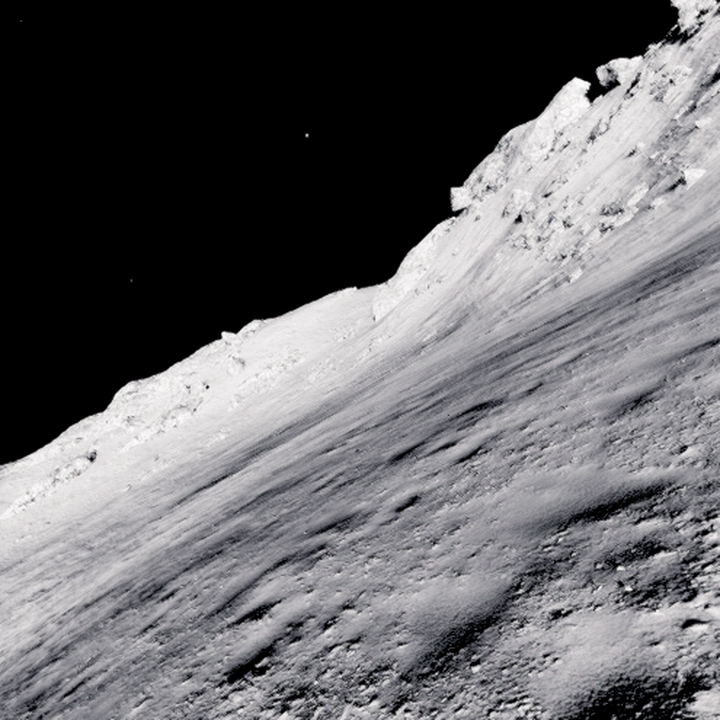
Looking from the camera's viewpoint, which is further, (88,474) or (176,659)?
(88,474)

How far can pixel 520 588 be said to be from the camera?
340cm

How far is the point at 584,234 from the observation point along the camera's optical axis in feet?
104

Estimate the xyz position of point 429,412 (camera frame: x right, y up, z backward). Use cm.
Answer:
(174, -138, -1205)

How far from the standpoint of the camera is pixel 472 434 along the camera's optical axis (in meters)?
7.99

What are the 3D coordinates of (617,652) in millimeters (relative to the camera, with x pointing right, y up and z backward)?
(1366, -1572, -2528)

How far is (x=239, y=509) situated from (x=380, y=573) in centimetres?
945

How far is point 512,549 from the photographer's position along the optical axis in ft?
13.0

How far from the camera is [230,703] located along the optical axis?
12.3ft

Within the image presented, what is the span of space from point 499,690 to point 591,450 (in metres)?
3.21

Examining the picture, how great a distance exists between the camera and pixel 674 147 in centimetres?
3003

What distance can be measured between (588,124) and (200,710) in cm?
5383

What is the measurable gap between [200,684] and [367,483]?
14.6 feet

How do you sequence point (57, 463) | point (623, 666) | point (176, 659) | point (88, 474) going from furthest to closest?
point (57, 463) → point (88, 474) → point (176, 659) → point (623, 666)

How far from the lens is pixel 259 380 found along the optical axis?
204ft

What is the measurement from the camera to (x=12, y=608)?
84.4 feet

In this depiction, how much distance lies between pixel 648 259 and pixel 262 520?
60.0 ft

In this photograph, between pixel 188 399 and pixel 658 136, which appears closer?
pixel 658 136

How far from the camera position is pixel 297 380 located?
5661cm

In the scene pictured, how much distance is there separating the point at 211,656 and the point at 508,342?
15162 mm

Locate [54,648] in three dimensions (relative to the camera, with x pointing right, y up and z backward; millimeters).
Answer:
(-7423, -7008, -10367)

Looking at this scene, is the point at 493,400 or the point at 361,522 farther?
the point at 493,400

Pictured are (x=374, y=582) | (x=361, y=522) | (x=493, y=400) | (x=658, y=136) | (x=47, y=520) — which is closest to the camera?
(x=374, y=582)
